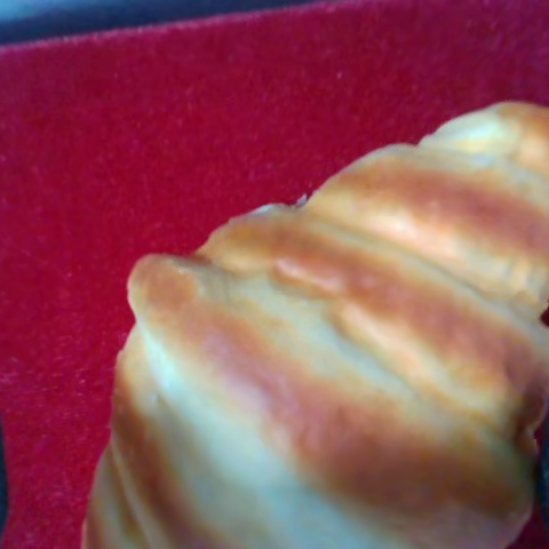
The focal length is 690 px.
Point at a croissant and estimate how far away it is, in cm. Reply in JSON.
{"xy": [333, 376], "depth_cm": 10.7}
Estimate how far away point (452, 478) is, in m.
0.110
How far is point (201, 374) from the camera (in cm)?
11.0
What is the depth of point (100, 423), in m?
0.159
